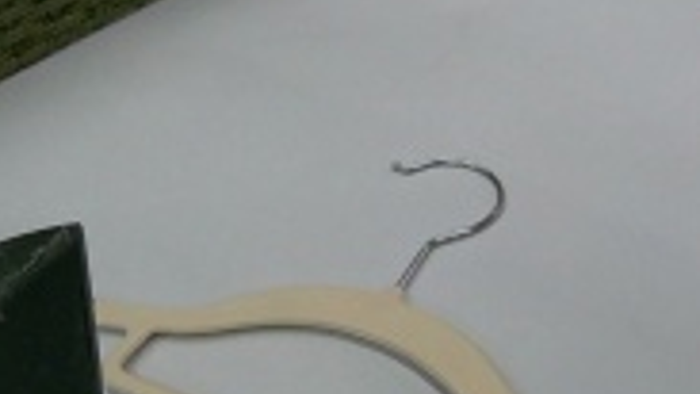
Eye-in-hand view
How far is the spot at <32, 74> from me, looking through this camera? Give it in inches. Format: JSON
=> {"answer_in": 17.6}
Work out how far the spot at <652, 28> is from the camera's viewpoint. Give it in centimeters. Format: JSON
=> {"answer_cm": 40.7}
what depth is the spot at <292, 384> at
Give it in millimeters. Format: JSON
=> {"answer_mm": 273}
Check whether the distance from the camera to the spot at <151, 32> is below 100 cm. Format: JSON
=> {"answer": true}
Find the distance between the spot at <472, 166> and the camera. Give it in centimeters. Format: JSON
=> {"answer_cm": 34.6}
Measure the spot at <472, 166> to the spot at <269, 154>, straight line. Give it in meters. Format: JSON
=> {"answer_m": 0.090}
